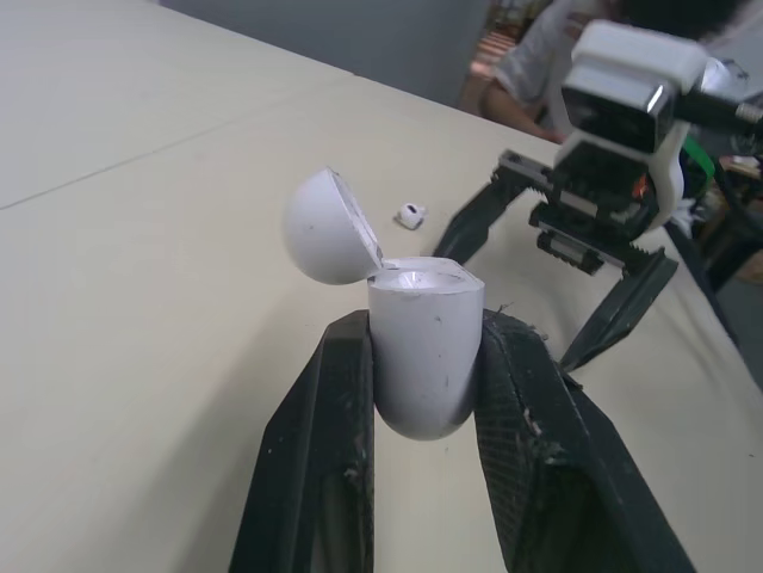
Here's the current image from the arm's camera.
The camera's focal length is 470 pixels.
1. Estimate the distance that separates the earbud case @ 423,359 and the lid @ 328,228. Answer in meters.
0.03 m
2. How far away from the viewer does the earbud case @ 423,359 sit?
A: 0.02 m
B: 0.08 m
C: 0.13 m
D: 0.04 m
B
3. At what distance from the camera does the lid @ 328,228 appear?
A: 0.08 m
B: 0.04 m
A
